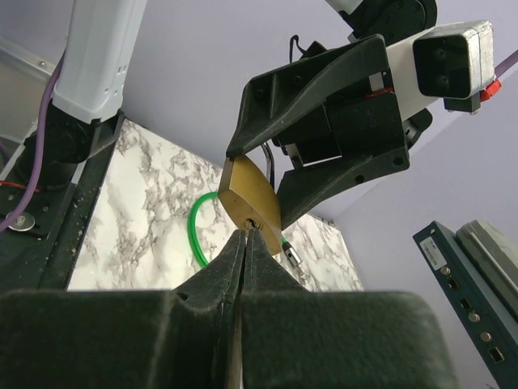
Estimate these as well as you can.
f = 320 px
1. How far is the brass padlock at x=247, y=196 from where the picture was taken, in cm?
Maybe 17.8cm.
